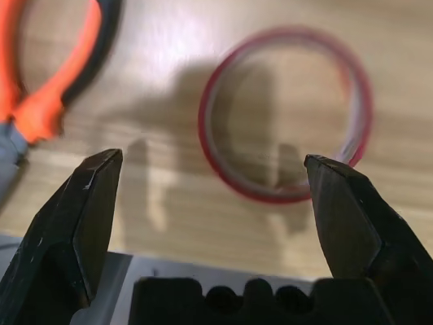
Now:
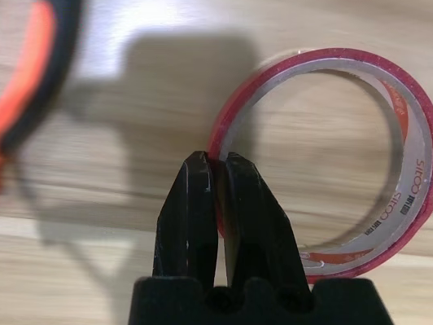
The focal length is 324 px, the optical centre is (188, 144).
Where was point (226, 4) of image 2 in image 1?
[225, 0]
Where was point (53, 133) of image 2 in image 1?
[98, 93]
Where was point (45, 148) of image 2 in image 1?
[92, 103]
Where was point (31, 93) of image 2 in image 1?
[85, 61]
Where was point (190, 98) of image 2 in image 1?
[196, 70]
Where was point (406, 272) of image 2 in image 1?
hidden
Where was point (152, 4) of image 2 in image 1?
[170, 0]
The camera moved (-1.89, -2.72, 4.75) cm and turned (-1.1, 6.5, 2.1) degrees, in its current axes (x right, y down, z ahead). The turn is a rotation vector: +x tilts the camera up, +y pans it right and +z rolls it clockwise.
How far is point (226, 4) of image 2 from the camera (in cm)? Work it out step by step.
Same point in image 1: (225, 0)
Lens distortion: small
Without the rotation = (225, 0) rotated by (1.1, -6.5, -2.1) degrees = (183, -7)
Parallax in x = 183 - 226 = -43 px
Pixels from centre = 183 - 188 = -5 px
Depth = (focal length * move right - pixels from centre * move ahead) / parallax = (324 * (-1.89) - (-5) * 4.75) / (-43) = (-612.36 - (-23.75)) / (-43) = -588.61 / (-43) = 13.7 cm
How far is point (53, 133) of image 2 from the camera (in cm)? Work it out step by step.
Same point in image 1: (98, 93)
Lens distortion: small
Without the rotation = (98, 93) rotated by (1.1, -6.5, -2.1) degrees = (55, 89)
Parallax in y = 89 - 133 = -44 px
Pixels from centre = 89 - 144 = -55 px
Depth = (focal length * move down - pixels from centre * move ahead) / parallax = (324 * (-2.72) - (-55) * 4.75) / (-44) = (-881.28 - (-261.25)) / (-44) = -620.03 / (-44) = 14.1 cm
